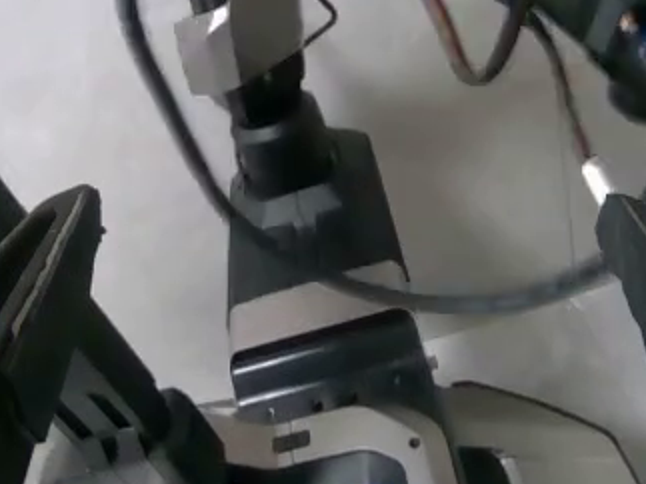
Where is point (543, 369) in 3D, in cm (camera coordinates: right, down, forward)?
(34.0, 19.6, 102.3)

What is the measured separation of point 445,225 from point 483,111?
17.7 cm

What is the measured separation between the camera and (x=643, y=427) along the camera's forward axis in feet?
2.97

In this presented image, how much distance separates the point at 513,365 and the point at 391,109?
48.0 centimetres

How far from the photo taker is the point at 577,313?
1.06m

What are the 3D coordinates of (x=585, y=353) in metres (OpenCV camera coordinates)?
(0.401, 0.170, 1.013)

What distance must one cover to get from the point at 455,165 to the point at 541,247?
0.665ft

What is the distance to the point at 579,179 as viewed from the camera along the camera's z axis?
2.884 ft

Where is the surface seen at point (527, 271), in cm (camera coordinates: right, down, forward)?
(30.5, 4.3, 98.5)

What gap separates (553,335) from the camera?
105.2cm

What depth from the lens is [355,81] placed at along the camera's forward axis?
0.79 meters

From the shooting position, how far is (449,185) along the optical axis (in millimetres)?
881

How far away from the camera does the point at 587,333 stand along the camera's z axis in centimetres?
103.1

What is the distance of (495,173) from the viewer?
87.2cm

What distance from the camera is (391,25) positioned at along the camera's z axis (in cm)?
75.1
